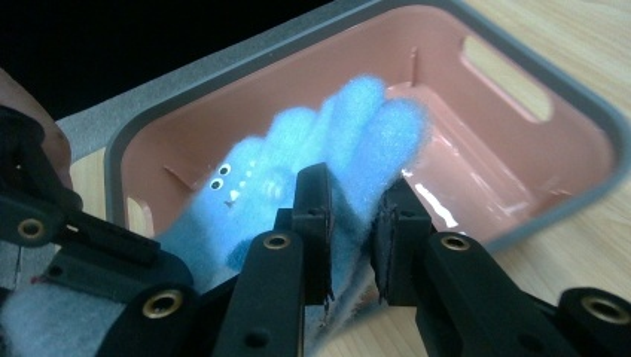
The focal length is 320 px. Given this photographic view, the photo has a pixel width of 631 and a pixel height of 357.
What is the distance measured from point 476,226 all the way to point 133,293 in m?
0.22

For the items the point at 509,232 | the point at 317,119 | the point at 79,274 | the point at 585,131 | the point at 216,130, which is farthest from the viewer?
the point at 216,130

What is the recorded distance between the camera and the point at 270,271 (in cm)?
6.1

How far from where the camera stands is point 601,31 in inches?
11.39

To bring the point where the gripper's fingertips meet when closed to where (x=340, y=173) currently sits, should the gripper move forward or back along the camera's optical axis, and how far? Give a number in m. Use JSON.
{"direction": "back", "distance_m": 0.018}

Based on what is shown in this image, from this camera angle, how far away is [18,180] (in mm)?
87

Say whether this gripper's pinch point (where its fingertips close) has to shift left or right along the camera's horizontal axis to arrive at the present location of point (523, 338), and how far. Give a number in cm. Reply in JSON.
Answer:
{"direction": "right", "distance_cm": 2.1}

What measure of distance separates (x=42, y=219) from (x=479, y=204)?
0.798ft

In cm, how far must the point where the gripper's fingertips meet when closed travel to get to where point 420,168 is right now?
16.5

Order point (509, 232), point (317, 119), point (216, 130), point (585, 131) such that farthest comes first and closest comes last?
point (216, 130), point (585, 131), point (509, 232), point (317, 119)

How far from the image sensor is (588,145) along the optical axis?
0.17 meters

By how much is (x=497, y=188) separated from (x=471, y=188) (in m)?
0.02

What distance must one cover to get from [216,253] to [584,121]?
194mm

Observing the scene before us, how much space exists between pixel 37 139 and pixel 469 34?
0.24m

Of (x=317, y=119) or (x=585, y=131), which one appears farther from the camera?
(x=585, y=131)

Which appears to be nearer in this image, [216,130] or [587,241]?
[587,241]

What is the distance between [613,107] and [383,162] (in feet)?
0.48

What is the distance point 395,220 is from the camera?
7.5 cm

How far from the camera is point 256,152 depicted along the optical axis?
0.12 m

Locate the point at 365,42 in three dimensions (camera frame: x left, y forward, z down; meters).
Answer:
(-0.041, 0.262, -0.110)

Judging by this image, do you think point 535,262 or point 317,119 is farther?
point 535,262

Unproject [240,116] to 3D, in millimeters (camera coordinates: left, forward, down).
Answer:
(61, 267, -51)

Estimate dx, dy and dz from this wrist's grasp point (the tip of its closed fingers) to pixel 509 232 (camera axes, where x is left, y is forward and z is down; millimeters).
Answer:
(-76, 27, 17)

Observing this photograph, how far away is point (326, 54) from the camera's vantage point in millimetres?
256

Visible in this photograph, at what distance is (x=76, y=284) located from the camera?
9.0 centimetres

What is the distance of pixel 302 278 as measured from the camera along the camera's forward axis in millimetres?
62

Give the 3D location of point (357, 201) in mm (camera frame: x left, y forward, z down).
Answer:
(-12, 88, 6)
